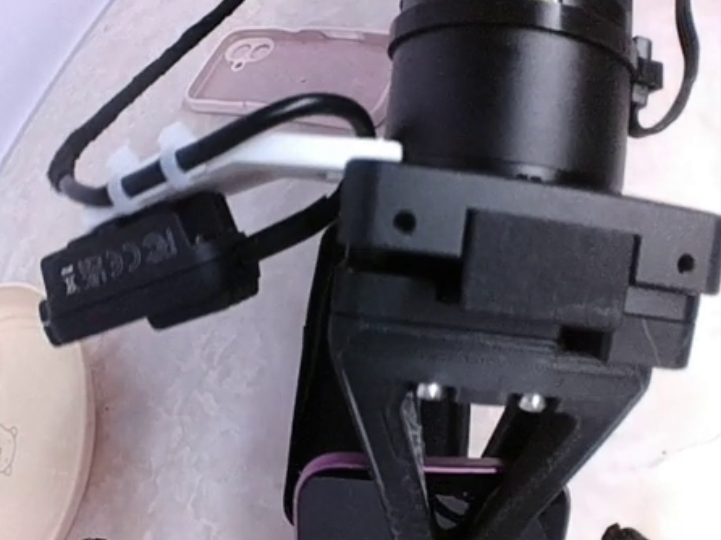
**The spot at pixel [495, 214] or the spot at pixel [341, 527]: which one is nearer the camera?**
The spot at pixel [495, 214]

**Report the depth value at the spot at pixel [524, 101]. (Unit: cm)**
Approximately 9.9cm

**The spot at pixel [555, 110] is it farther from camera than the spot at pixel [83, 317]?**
No

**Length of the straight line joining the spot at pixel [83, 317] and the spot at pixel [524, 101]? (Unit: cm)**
Approximately 10.4cm

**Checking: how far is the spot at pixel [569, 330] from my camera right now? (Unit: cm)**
Approximately 10.4cm

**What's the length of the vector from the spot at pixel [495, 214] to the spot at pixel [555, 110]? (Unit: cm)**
Approximately 3.4cm

